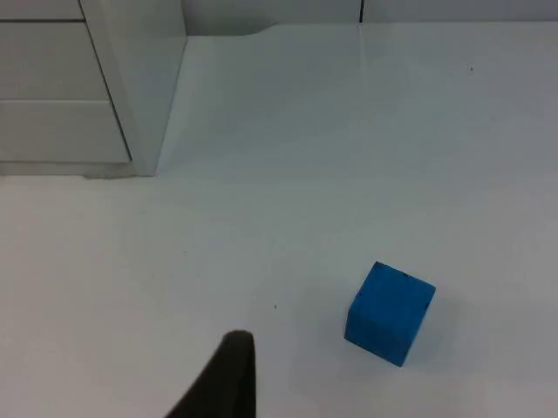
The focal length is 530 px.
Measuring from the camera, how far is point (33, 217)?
20.37 inches

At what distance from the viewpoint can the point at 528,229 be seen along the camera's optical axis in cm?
49.1

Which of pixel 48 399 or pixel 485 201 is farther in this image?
pixel 485 201

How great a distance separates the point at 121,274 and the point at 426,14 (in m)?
0.526

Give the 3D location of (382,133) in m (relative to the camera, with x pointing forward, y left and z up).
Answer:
(0.580, -0.114, 0.099)

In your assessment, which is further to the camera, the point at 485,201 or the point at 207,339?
the point at 485,201

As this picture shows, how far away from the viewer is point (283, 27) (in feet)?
2.370

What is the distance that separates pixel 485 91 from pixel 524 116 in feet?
0.182

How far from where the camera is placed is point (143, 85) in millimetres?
510

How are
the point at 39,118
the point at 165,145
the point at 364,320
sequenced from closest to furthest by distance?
the point at 364,320
the point at 39,118
the point at 165,145

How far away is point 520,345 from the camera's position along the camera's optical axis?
419mm

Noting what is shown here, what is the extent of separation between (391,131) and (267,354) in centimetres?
29.3

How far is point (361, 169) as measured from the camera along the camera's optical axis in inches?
21.52

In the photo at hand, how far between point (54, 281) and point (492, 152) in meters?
0.445

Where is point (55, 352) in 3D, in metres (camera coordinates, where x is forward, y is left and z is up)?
(0.426, 0.177, -0.102)

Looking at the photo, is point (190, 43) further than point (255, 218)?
Yes

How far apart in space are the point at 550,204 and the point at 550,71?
22.2 cm

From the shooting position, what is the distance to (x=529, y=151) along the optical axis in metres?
0.556

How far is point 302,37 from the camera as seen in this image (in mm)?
707

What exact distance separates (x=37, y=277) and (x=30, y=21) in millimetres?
213

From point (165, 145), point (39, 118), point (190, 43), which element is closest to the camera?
point (39, 118)

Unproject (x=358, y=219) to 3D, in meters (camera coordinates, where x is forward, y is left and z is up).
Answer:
(0.505, -0.077, 0.005)

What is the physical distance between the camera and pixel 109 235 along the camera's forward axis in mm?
500
